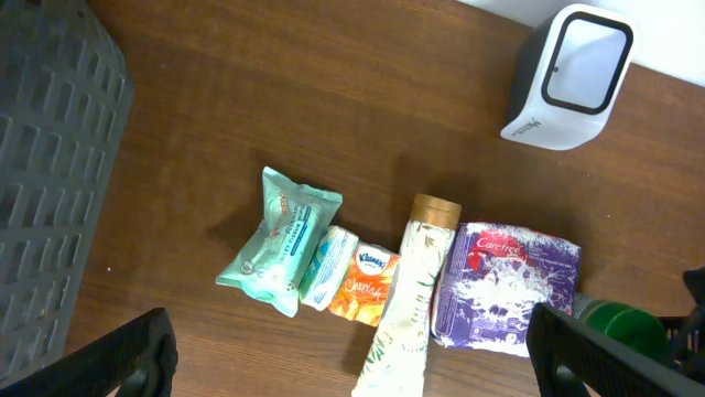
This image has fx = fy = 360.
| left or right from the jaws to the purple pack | right |
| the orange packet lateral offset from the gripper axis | right: 0.5 centimeters |
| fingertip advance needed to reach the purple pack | 20.4 centimeters |
